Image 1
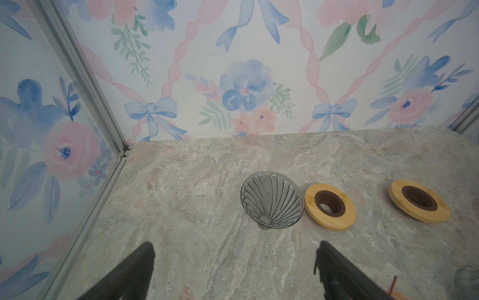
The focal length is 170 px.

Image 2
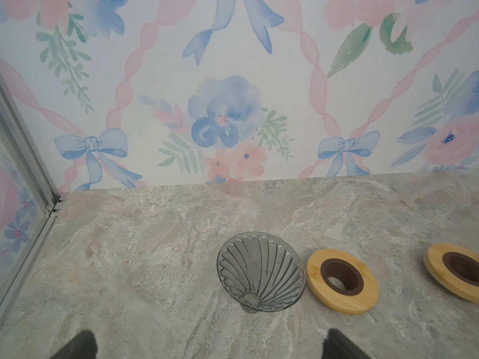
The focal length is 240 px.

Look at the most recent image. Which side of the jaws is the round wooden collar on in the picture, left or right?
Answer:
Right
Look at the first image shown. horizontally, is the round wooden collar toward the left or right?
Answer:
Right
